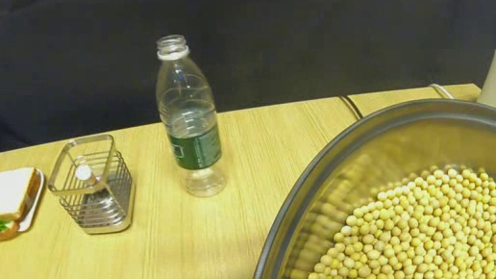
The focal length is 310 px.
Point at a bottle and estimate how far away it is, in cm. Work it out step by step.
Pixel: (184, 92)
Opposite edges: (162, 122), (214, 109)
Span in the image = sqrt((214 - 162)^2 + (122 - 109)^2) = 54 px
True span ≈ 5.5 cm
Depth = focal length * true span / span in the image = 310 * 5.5 / 54 = 31.6 cm
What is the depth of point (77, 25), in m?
0.46
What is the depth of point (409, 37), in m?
0.52
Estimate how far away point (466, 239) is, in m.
0.16
